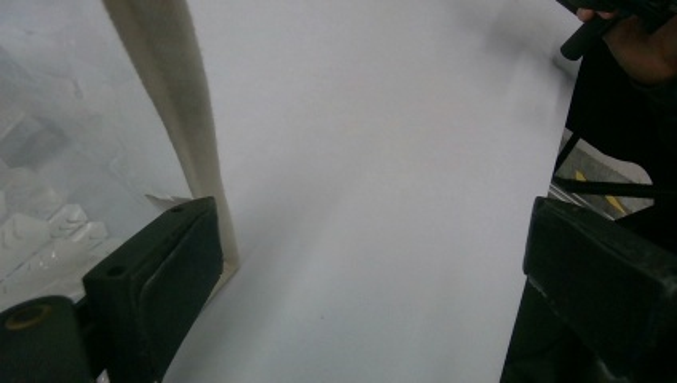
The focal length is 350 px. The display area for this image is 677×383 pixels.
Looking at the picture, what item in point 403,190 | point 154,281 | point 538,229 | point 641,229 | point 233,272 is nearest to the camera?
point 154,281

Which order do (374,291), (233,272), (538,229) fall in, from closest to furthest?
(538,229), (233,272), (374,291)

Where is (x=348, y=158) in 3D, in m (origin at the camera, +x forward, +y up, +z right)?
(0.231, 0.022, 0.006)

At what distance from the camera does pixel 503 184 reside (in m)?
0.272

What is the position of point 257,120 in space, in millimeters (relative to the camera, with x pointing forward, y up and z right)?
(221, 45, -52)

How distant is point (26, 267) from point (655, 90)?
0.520m

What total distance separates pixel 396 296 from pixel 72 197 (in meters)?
0.171

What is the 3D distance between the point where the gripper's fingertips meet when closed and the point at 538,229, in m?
0.049

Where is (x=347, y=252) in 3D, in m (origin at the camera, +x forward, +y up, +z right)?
(0.198, -0.035, 0.005)

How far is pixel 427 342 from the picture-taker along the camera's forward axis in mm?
188

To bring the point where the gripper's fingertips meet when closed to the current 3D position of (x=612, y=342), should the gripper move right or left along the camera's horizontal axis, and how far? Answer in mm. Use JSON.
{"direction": "right", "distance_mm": 43}

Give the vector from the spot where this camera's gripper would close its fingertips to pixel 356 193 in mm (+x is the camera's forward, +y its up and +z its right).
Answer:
(106, 6, 2)

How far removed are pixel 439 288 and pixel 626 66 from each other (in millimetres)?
339

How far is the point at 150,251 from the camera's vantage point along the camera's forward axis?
0.066 metres

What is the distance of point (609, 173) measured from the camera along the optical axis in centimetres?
158.2

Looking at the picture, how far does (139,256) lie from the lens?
0.212 ft

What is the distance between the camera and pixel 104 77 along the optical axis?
19.8 centimetres

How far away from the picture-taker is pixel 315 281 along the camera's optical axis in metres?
0.183

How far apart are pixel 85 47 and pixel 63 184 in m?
0.095

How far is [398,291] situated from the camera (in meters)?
0.197

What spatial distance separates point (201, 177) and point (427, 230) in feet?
0.548

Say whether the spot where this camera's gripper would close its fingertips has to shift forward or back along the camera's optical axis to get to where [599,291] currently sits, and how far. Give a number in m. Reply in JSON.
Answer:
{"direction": "back", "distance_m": 0.045}

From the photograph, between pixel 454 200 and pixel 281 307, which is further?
pixel 454 200

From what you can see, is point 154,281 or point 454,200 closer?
point 154,281

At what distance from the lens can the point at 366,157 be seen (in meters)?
0.237

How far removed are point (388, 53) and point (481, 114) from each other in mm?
98

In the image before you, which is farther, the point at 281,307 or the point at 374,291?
the point at 374,291
